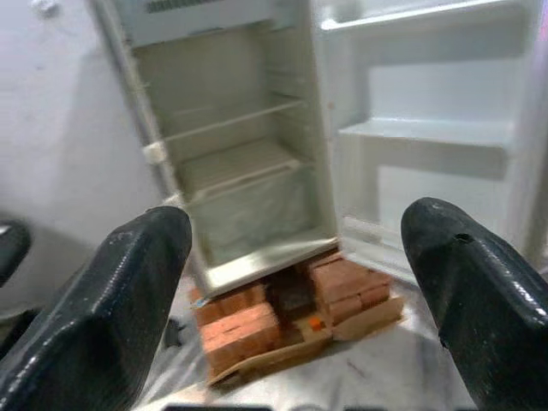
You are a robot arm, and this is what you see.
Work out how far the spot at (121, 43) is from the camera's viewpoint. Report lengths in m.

0.627 meters

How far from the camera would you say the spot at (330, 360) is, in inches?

36.9 inches

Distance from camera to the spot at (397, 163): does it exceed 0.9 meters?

no

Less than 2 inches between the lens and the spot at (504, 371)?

no

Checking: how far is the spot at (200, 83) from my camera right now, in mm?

963 millimeters

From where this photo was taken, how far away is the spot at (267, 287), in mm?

1007 millimeters

